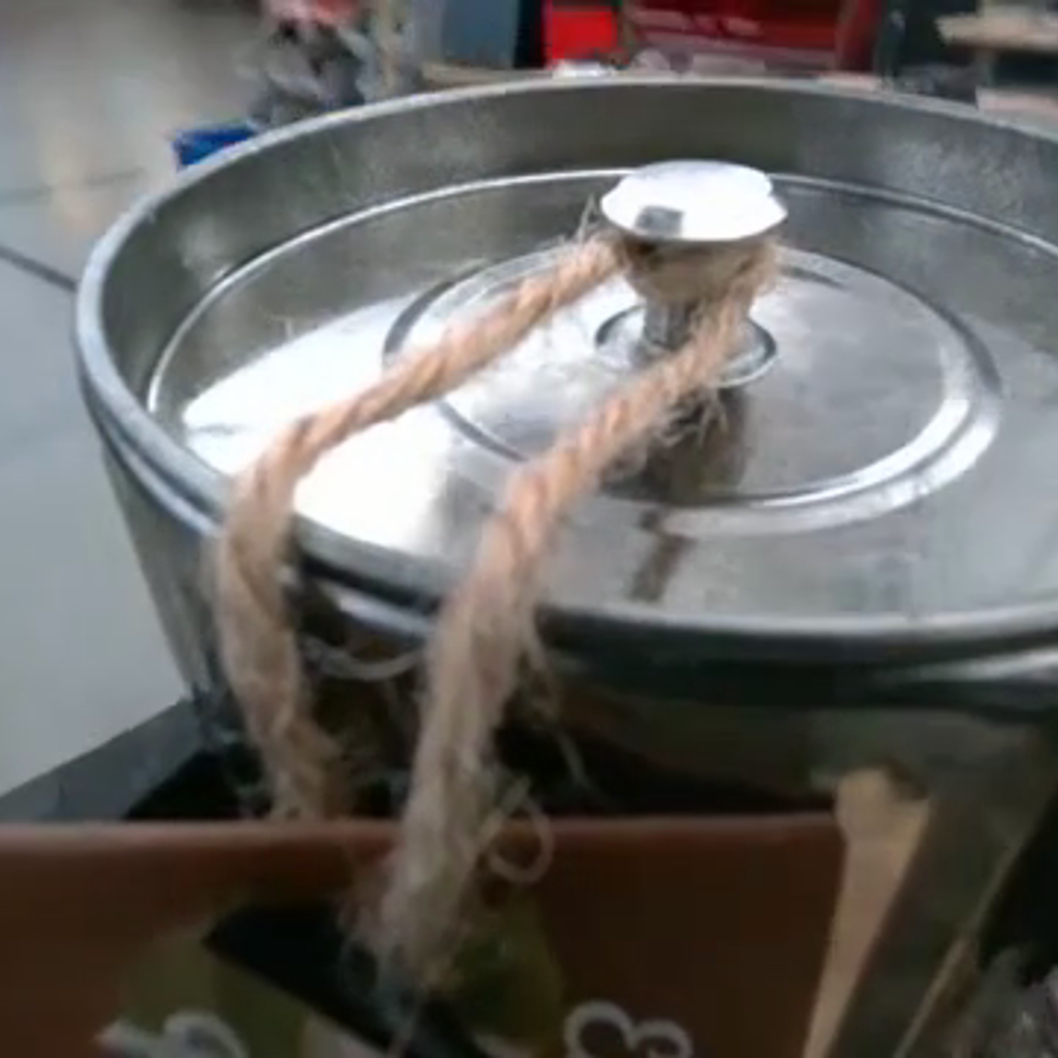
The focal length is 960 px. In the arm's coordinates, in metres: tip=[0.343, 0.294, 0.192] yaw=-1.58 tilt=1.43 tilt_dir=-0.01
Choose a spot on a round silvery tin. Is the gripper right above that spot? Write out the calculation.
Round silvery tin: pixel (789, 442)
Where the gripper would land: (647, 705)
Error right in the picture: about 0.014 m
Error up in the picture: about 0.007 m
Picture right, in the arm's axes = (cos(yaw), sin(yaw)) = (cos(-1.58), sin(-1.58)) = (-0.009, -1.000)
Picture up, in the arm's axes = (-sin(yaw), cos(yaw)) = (1.000, -0.009)
Move = error right * picture right + error up * picture up = 0.014 * (-0.009, -1.000) + 0.007 * (1.000, -0.009) = (0.007, -0.014) m
New position = tip + move = (0.343, 0.294) + (0.007, -0.014) = (0.350, 0.280) m
Length of the move = sqrt(0.007^2 + (-0.014)^2) = 0.016 m
Lined up (within 0.02 m)? 0.016 < 0.02, so yes
